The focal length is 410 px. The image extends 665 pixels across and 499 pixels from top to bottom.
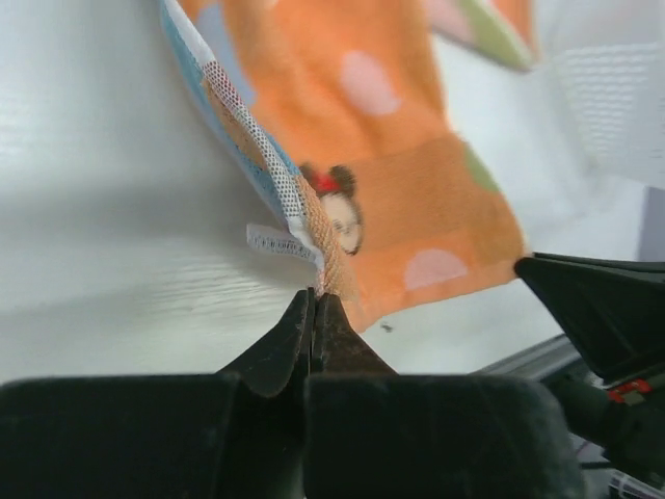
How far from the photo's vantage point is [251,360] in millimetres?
85

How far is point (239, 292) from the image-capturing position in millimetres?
227

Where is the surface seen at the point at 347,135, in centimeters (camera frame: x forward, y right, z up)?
(24.2, 0.7, 7.1)

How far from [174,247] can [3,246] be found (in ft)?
0.219

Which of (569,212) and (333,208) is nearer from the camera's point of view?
(333,208)

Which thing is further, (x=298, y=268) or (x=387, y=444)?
(x=298, y=268)

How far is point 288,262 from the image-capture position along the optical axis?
9.51 inches

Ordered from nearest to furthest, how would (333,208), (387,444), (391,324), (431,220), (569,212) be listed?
1. (387,444)
2. (333,208)
3. (431,220)
4. (391,324)
5. (569,212)

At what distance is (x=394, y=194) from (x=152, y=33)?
15.8 cm

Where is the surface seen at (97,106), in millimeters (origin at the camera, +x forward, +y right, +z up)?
(173, -103, 64)

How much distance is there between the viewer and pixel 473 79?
1.024 feet

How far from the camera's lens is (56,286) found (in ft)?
0.578

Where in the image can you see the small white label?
[278, 242]

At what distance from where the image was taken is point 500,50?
316 mm

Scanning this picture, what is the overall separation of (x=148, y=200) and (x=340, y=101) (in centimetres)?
12.0

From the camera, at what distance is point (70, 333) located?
18.2 cm

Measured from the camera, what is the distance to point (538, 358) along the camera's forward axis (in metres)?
0.451

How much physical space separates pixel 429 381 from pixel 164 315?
197 millimetres
